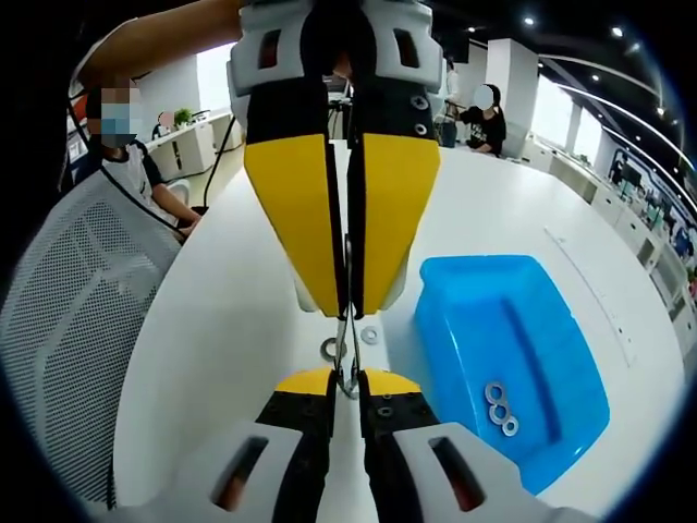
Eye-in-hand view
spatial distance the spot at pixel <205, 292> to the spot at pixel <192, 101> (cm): 502.3
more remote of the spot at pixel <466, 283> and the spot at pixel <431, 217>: spot at pixel <431, 217>
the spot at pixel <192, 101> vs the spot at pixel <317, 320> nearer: spot at pixel <317, 320>
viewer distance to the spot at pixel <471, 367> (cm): 14.3
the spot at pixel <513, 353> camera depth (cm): 14.8
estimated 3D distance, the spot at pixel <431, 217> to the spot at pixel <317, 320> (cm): 21.1
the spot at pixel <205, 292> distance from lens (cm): 19.1
